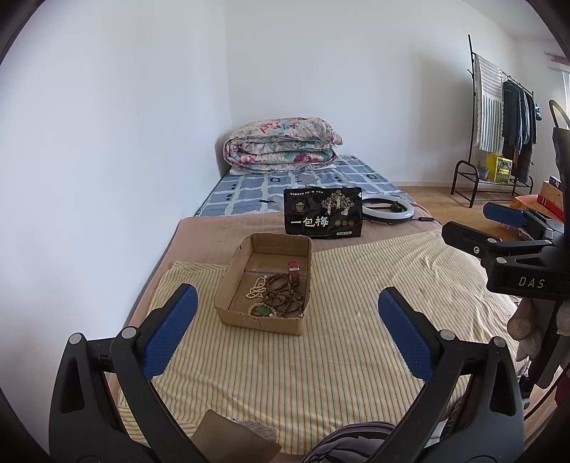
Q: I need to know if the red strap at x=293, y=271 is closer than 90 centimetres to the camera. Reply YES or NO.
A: YES
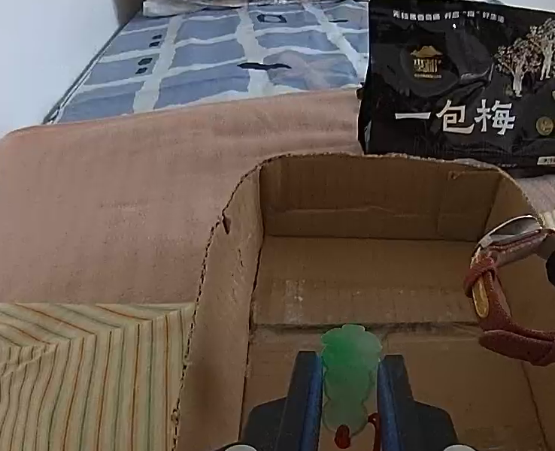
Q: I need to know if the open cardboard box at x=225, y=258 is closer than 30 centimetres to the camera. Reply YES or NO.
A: YES
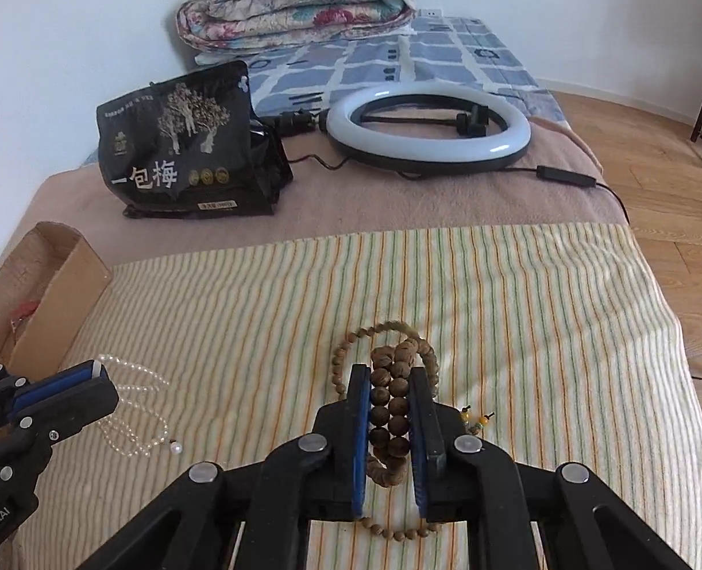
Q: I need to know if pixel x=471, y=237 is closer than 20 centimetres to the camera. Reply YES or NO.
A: NO
